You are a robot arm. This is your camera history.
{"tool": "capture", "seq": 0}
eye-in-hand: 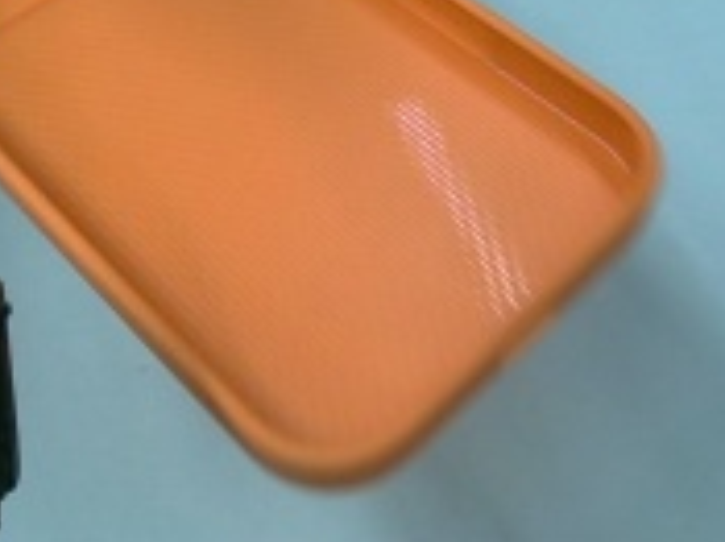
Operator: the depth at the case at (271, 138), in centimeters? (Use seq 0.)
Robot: 15.6 cm
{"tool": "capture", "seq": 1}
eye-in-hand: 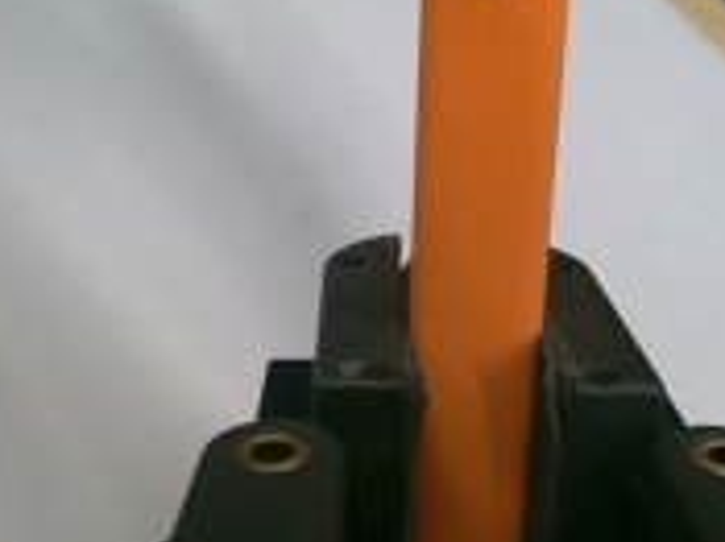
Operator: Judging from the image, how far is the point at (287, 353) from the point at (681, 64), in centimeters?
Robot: 23.8 cm
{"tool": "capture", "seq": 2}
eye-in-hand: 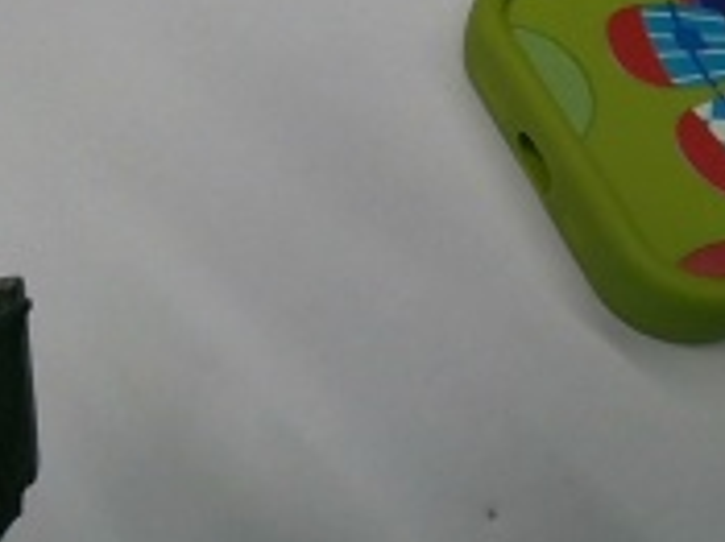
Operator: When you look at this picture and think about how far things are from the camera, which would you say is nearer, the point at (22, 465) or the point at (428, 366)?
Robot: The point at (22, 465)
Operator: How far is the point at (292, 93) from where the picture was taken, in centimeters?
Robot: 16.1 cm
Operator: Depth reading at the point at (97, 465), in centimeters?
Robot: 13.1 cm
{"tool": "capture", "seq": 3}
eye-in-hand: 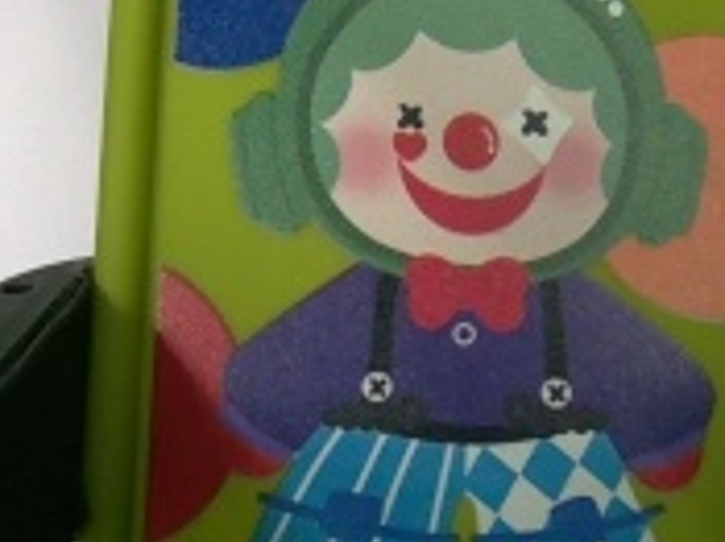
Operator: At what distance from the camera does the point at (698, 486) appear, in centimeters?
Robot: 8.4 cm
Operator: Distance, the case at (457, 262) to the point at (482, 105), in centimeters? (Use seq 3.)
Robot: 1.5 cm
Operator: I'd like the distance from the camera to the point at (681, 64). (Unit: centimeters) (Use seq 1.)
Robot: 36.4 cm
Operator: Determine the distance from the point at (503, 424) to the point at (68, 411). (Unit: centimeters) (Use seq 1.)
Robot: 12.2 cm
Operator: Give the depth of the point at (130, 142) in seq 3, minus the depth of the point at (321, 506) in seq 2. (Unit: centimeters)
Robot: -4.2 cm
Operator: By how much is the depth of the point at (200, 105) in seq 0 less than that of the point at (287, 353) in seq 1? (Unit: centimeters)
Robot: 4.8 cm
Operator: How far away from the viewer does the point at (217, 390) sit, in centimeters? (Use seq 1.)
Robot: 19.6 cm
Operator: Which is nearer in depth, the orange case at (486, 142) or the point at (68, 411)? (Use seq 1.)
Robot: The orange case at (486, 142)
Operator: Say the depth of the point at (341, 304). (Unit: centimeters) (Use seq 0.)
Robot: 14.1 cm
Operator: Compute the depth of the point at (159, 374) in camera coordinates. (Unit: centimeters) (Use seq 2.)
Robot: 13.7 cm
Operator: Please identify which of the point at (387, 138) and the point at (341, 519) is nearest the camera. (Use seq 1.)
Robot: The point at (341, 519)
